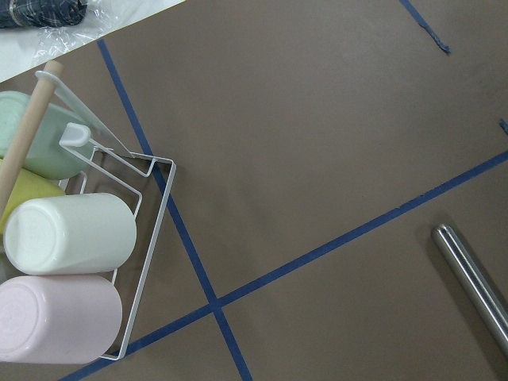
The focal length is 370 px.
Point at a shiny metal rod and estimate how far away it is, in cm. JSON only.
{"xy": [482, 295], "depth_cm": 37.6}
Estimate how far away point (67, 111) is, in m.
0.334
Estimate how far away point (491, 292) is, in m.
0.377
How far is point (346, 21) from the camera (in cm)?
49.4
